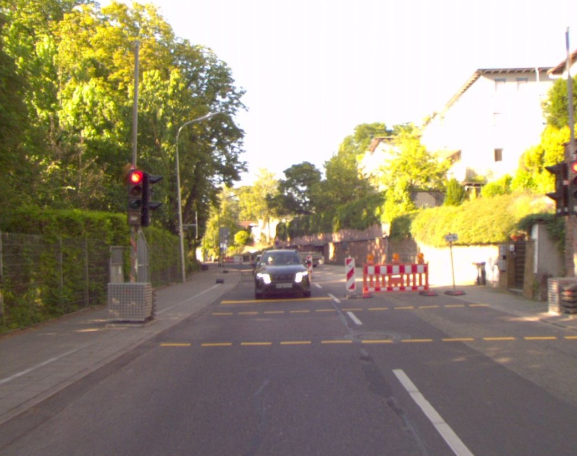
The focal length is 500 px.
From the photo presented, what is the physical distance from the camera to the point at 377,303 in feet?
48.7

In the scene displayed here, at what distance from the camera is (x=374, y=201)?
4109cm

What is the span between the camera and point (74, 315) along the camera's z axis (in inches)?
511

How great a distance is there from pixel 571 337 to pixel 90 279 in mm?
11619

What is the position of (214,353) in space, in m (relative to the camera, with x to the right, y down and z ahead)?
(-1.23, 2.12, 8.39)

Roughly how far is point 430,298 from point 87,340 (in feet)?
34.4

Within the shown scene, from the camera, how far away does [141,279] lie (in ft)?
60.6

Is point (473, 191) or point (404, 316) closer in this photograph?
point (404, 316)

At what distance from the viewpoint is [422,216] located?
28.1 m

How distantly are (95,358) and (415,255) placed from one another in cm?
2330

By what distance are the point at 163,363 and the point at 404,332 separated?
4635 millimetres

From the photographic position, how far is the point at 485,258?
19.4 m

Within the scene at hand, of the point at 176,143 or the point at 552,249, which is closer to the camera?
the point at 552,249

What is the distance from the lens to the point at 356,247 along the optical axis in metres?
44.2

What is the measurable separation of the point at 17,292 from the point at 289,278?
8.26 m

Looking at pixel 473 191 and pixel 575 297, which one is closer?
pixel 575 297

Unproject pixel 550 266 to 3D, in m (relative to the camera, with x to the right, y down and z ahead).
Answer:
(7.03, 1.06, 13.44)

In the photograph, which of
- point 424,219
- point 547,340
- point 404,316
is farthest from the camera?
point 424,219

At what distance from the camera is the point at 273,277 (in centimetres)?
1610

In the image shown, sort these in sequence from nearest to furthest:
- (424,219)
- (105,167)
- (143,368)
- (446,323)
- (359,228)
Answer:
(143,368), (446,323), (105,167), (424,219), (359,228)

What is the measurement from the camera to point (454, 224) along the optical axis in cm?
2232

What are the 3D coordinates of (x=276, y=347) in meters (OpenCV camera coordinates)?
(-0.20, 2.10, 8.69)

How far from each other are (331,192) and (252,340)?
45.0 meters
